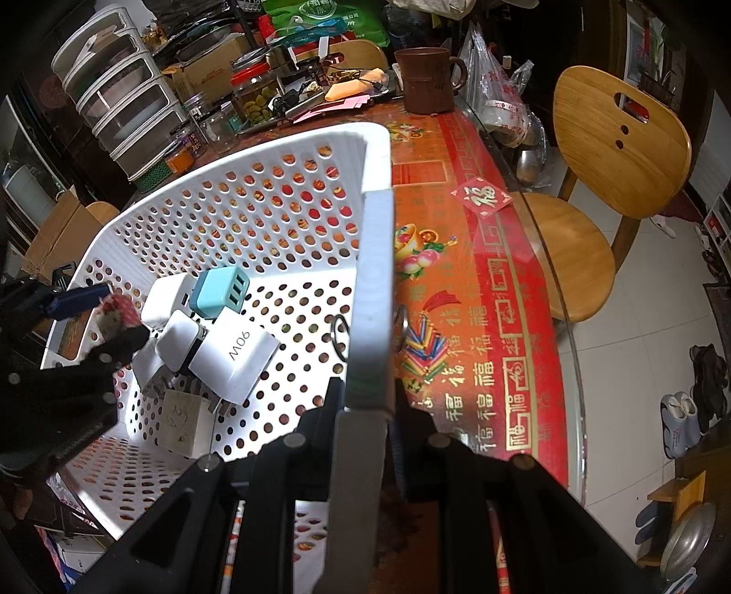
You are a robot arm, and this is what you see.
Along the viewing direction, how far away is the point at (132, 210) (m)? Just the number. 0.18
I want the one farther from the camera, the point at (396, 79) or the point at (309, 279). point at (396, 79)
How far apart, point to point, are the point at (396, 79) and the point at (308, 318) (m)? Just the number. 0.54
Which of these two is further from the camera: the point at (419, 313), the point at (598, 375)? point at (598, 375)
